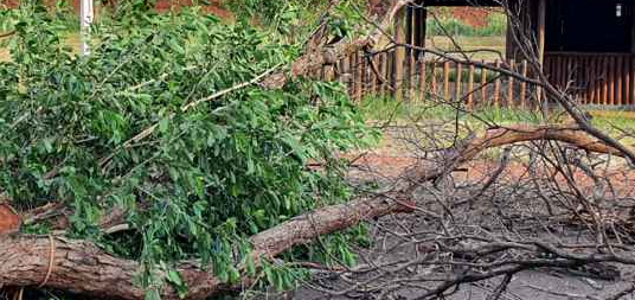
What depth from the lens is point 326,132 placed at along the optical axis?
611 cm

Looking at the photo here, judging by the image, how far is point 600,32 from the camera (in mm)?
17919

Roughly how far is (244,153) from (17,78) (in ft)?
4.86

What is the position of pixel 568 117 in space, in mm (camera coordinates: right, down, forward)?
(2016, -258, 8182)

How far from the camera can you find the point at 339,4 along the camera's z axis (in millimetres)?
6408

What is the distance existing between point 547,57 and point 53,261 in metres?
13.3

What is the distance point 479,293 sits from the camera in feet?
20.1

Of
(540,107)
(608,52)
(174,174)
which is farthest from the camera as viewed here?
(608,52)

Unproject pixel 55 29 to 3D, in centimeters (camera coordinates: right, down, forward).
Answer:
(-155, -71, 571)

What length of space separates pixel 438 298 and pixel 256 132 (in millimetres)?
1345

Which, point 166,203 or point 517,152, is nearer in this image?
point 166,203

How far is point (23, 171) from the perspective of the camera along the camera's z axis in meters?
5.04

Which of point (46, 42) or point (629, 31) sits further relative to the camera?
point (629, 31)

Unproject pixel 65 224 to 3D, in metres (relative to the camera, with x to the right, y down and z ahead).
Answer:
(-1.30, 0.39, 5.00)

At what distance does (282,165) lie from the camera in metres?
5.64

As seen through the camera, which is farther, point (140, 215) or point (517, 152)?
point (517, 152)

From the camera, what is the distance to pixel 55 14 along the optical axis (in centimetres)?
599

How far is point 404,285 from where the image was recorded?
14.9ft

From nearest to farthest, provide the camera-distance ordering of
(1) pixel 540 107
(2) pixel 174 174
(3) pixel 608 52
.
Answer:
(2) pixel 174 174
(1) pixel 540 107
(3) pixel 608 52

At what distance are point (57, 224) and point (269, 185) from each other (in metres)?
1.25

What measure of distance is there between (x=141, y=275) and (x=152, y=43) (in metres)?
1.53

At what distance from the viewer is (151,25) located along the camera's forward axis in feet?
19.6

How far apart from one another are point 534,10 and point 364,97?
4430 mm
